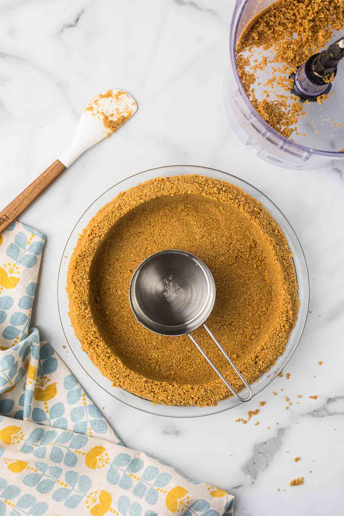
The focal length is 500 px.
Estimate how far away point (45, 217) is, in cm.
52.3
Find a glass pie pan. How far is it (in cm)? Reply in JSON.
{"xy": [146, 402], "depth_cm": 49.7}
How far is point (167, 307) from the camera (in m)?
0.48
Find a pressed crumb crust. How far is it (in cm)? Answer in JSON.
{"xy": [229, 263], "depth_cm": 49.5}
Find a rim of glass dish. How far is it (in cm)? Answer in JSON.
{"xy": [189, 408], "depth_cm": 49.5}
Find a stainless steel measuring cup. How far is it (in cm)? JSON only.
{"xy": [177, 299], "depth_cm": 48.3}
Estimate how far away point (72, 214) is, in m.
0.52
